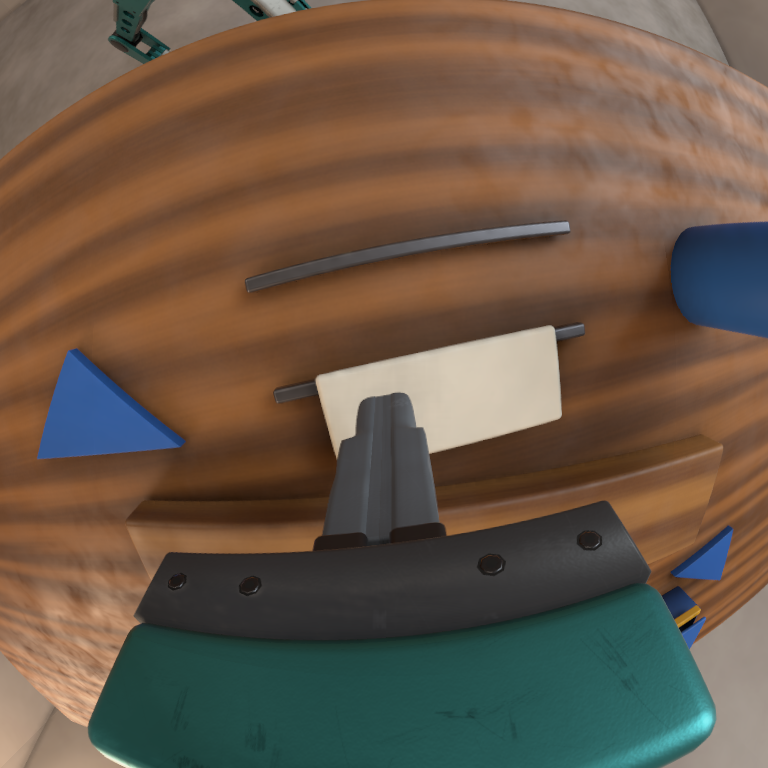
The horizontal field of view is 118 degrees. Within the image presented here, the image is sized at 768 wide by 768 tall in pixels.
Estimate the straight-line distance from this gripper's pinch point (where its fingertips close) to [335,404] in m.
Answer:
0.042

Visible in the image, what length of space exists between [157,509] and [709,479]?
1.335 ft

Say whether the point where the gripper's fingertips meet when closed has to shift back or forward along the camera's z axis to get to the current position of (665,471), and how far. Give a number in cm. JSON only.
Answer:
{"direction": "forward", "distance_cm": 5.0}

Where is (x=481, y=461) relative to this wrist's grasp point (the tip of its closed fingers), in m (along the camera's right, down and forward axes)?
(0.057, 0.031, 0.067)

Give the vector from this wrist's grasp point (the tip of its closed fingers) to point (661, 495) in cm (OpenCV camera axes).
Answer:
(19.8, 6.4, 5.6)

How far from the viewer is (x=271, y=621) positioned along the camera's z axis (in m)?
0.051

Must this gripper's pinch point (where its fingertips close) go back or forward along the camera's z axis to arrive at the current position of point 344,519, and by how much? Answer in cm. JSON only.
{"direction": "back", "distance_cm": 6.7}

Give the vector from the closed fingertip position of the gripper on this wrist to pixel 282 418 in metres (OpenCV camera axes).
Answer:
(-0.060, 0.003, 0.051)

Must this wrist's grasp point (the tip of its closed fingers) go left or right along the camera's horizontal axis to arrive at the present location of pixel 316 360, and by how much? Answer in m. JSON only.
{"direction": "left", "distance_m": 0.039}

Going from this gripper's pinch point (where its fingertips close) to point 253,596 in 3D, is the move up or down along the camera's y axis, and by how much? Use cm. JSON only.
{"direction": "down", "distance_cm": 2.1}

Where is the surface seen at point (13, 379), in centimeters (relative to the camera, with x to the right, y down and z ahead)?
(-27.9, -0.3, 18.1)

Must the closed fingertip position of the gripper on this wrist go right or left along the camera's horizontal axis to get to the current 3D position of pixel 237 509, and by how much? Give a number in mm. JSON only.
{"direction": "left", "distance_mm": 90}

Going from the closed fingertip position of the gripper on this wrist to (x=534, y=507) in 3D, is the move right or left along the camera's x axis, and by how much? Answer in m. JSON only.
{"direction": "right", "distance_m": 0.086}

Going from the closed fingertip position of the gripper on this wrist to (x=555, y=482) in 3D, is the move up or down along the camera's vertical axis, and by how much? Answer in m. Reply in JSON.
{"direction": "down", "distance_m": 0.044}

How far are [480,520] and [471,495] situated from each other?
0.016 meters

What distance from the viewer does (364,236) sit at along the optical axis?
184mm

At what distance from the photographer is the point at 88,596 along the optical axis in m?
0.232

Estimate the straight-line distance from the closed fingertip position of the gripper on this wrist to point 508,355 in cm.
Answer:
7.7

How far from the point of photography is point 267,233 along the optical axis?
179 millimetres
